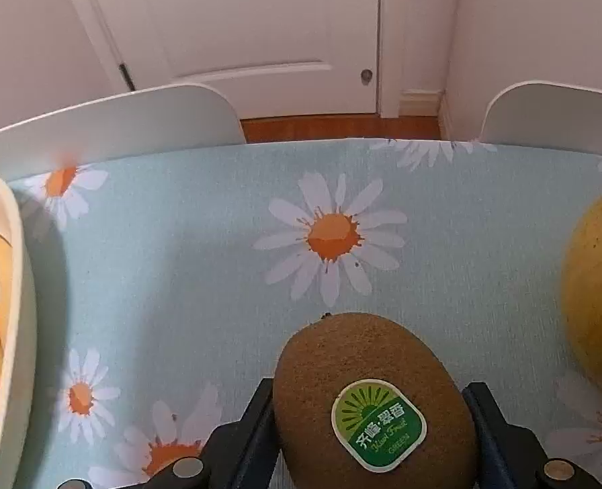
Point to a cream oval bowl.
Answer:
(9, 250)

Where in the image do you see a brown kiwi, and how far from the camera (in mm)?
(375,428), 82 mm

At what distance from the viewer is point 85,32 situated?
38.05 inches

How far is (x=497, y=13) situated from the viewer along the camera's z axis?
1.958ft

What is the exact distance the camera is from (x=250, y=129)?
50.23 inches

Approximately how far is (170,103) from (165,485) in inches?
5.61

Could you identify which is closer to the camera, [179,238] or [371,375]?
[371,375]

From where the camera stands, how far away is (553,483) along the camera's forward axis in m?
0.06

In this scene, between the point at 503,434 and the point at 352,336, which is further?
the point at 352,336

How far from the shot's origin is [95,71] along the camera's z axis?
41.68 inches

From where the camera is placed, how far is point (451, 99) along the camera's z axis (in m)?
1.02

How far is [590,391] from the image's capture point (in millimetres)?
107

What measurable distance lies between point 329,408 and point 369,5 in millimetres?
1056

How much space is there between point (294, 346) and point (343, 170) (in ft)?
0.27

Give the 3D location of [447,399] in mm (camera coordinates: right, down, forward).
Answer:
(34, 37, 88)

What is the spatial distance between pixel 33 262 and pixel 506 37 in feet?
2.31

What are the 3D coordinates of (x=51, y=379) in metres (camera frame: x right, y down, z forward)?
(-0.104, 0.050, 0.140)

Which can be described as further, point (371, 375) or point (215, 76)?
point (215, 76)

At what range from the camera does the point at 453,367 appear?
120 millimetres
